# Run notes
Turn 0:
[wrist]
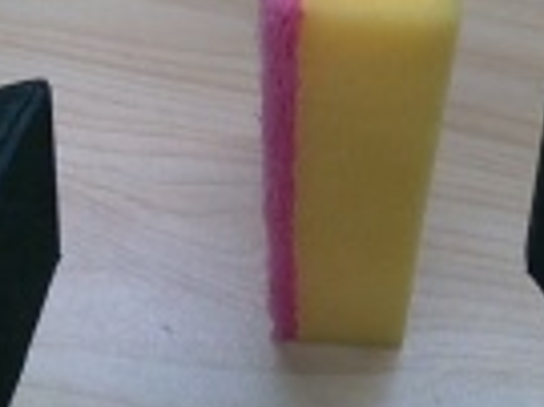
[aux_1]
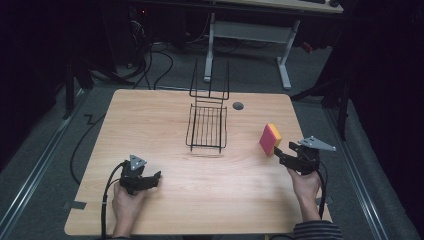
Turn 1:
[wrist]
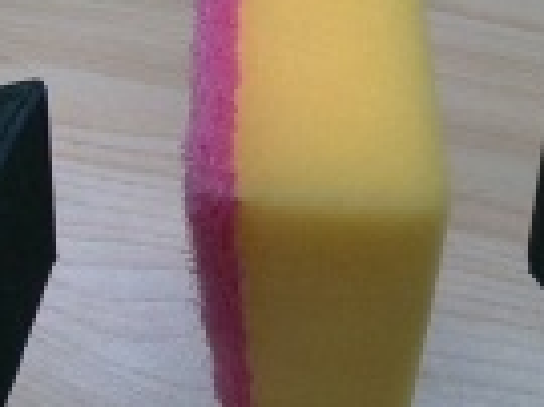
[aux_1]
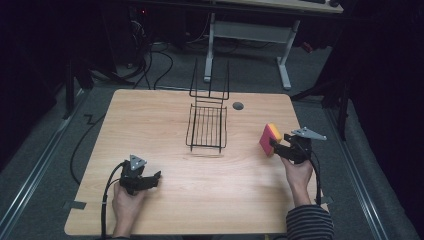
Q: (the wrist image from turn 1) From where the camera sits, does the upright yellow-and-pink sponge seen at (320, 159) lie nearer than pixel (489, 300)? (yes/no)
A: Yes.
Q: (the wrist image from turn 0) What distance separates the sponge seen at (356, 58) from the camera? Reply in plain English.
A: The sponge seen at (356, 58) has a depth from the camera of 13 cm.
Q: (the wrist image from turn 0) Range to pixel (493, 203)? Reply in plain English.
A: The estimated depth of pixel (493, 203) from the camera is 24 cm.
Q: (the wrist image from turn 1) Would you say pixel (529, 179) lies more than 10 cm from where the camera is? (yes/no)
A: Yes.
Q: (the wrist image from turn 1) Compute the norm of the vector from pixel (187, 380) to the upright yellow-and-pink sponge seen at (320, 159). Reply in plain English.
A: distance from pixel (187, 380) to the upright yellow-and-pink sponge seen at (320, 159) is roughly 12 cm
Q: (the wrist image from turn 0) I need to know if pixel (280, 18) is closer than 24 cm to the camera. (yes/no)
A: Yes.
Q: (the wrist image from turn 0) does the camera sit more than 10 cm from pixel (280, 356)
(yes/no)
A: Yes.
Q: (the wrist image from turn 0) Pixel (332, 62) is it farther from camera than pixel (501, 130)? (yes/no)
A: No.
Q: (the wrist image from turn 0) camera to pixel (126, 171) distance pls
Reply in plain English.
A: The picture puts pixel (126, 171) at a depth of 25 cm.
